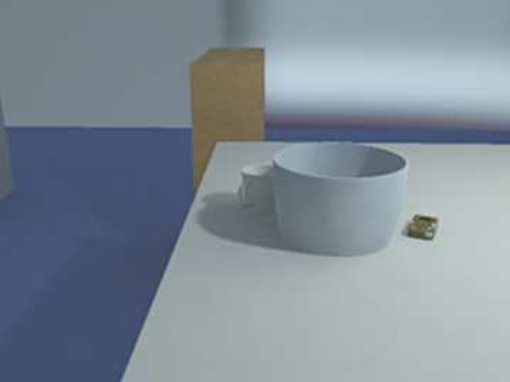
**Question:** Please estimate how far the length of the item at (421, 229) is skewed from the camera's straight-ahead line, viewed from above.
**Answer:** 24 degrees.

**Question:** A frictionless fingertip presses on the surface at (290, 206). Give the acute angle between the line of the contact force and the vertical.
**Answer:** 84 degrees.

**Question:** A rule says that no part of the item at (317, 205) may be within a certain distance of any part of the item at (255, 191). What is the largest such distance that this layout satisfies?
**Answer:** 1 in.

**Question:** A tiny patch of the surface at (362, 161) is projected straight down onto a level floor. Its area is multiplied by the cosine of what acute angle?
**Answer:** 88 degrees.

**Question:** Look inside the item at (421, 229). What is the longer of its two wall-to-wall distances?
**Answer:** 3 in.

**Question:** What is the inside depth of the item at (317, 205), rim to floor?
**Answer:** 6 in.

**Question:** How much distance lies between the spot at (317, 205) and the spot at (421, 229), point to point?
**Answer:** 10 in.

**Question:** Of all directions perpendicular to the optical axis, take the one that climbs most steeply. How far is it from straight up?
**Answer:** 19 degrees.

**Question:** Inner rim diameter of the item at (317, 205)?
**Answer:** 9 in.

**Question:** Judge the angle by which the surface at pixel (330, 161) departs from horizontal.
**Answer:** 87 degrees.

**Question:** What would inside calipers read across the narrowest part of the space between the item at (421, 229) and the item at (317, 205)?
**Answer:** 1 in.

